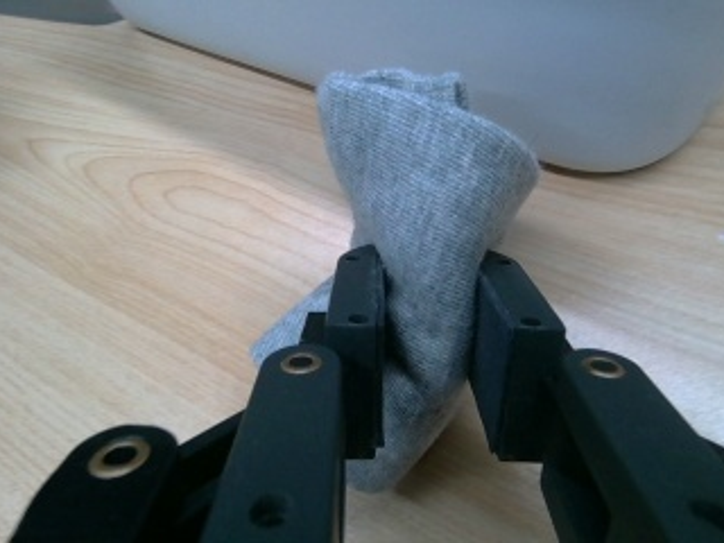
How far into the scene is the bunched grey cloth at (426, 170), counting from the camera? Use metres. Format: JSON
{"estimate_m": 0.08}

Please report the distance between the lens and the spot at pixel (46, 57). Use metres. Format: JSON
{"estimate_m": 0.28}

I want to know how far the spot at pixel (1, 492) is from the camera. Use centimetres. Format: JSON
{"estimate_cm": 14}

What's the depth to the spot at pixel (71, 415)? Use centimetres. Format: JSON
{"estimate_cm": 14}

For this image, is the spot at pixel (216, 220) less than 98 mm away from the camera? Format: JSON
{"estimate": false}

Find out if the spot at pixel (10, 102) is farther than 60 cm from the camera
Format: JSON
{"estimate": false}

